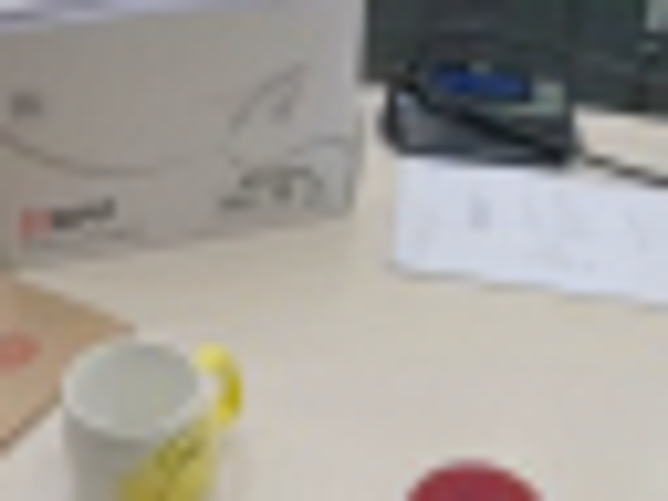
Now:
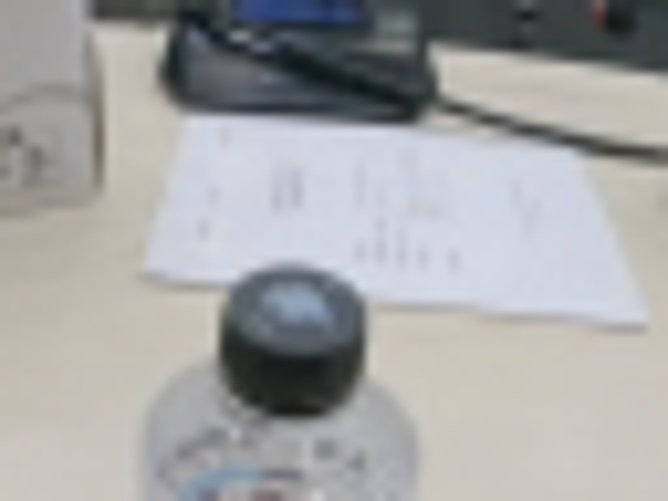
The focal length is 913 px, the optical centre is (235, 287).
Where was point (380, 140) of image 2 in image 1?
[539, 182]
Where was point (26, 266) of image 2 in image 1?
[308, 258]
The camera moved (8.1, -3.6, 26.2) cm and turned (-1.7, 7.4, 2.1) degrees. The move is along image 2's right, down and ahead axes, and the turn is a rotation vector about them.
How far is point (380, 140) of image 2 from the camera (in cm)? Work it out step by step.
Same point in image 1: (539, 182)
Lens distortion: too large to triangulate
Estimated depth ~ 65.3 cm
